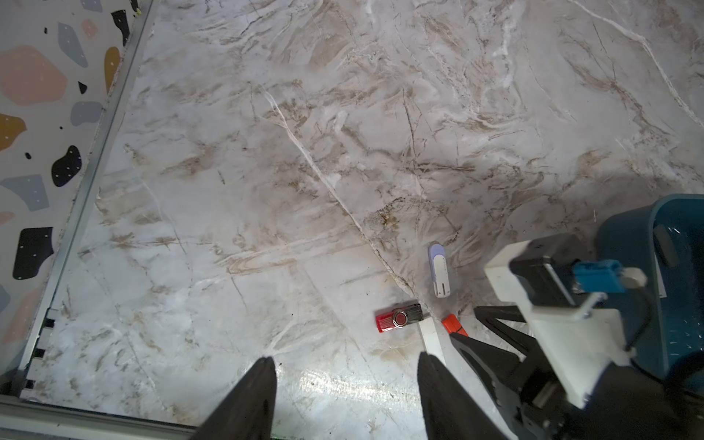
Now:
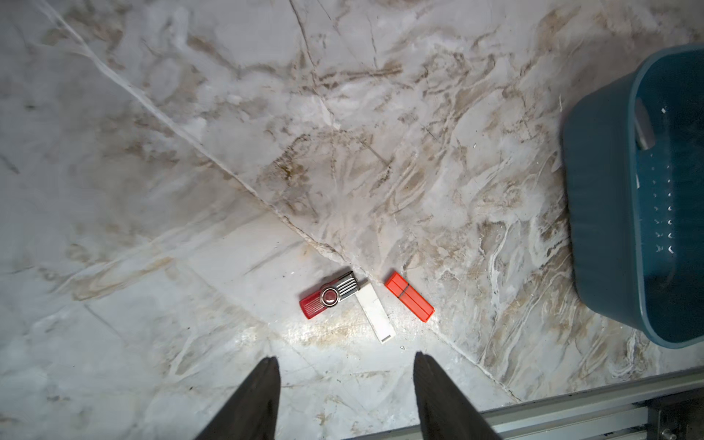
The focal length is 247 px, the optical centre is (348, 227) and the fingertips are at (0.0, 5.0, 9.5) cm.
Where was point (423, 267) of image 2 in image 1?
[474, 316]
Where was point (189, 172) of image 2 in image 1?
[321, 205]
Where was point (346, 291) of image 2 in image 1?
[412, 319]
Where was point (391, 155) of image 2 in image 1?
[460, 224]
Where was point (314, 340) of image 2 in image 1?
[379, 353]
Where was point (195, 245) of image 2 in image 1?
[312, 255]
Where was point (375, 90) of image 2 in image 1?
[454, 179]
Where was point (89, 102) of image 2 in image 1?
[277, 152]
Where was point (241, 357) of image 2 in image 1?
[321, 350]
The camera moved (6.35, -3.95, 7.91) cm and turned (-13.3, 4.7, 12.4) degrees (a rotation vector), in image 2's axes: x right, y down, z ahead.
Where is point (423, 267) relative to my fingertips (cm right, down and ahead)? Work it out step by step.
Same point in image 1: (474, 316)
Lens distortion: small, but non-square pixels can throw off triangulation
Depth by eye ≈ 24.5 cm
Right of the camera ≈ 7.5 cm
Down from the camera ≈ 3.6 cm
From the fingertips = (right, down, depth) - fingertips = (7.5, 3.6, 24.5) - (0.0, 5.0, 9.5) = (7.5, -1.4, 15.0) cm
Between the fingers? no
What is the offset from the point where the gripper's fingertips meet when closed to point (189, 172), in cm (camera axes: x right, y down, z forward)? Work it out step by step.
Same point in image 1: (321, 205)
Lens distortion: small
Corrected for the turn = (321, 205) rotated by (13.3, -4.7, -12.4) degrees = (288, 154)
Parallax in x = 288 - 189 = 99 px
Pixels from centre = 288 - 348 = -60 px
Depth = (focal length * move right - pixels from centre * move ahead) / parallax = (247 * 6.35 - (-60) * 7.91) / 99 = (1568.45 - (-474.6)) / 99 = 2043.05 / 99 = 20.6 cm
Right of the camera ≈ -13.3 cm
Down from the camera ≈ -4.3 cm
From the fingertips = (right, down, depth) - fingertips = (-13.3, -4.3, 20.6) - (0.0, 5.0, 9.5) = (-13.3, -9.3, 11.1) cm
Between the fingers? no
